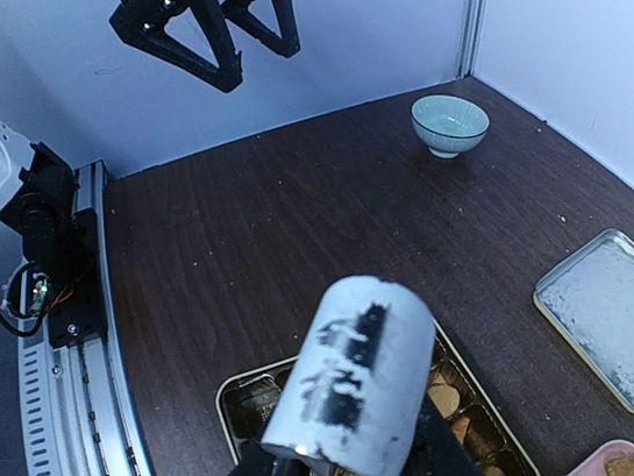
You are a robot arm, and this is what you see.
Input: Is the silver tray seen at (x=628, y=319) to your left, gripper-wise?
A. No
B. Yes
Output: A
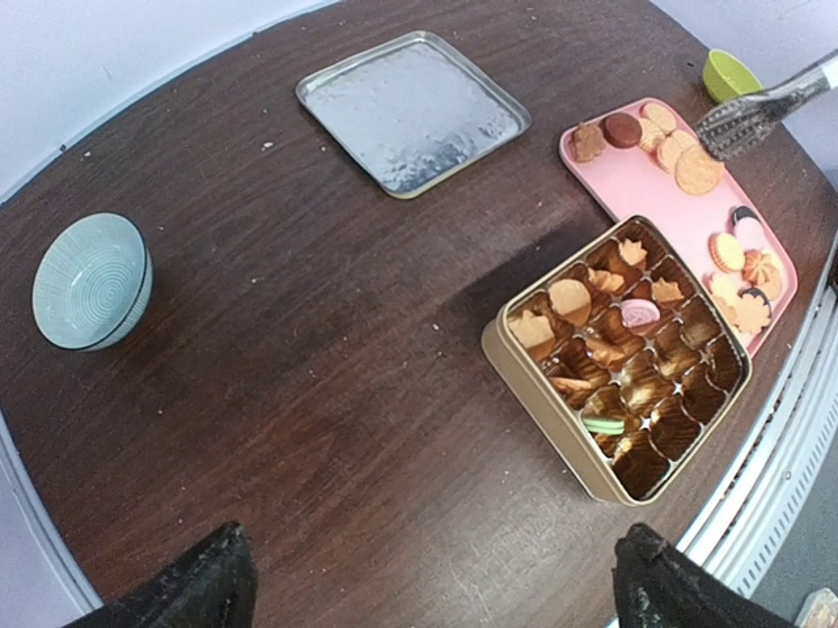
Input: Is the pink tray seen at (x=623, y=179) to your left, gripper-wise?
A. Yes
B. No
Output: B
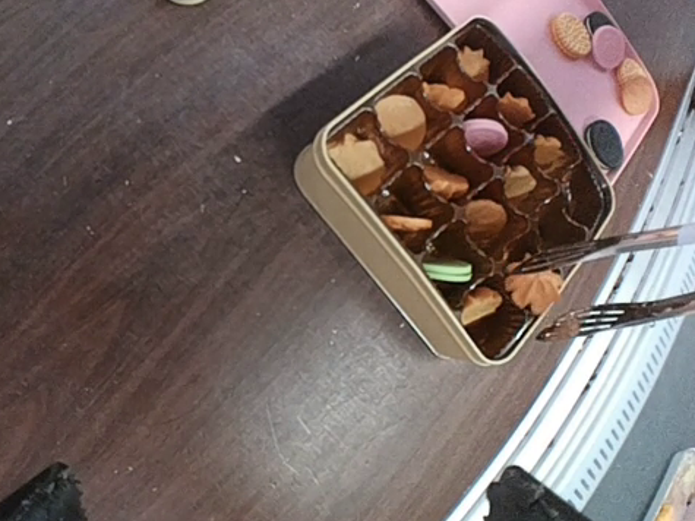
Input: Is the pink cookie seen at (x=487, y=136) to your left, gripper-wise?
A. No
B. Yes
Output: A
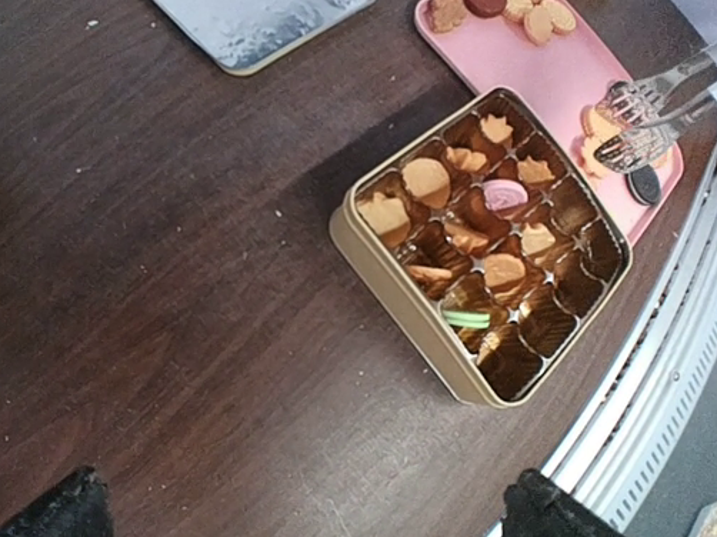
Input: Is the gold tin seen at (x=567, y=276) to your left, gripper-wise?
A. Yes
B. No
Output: B
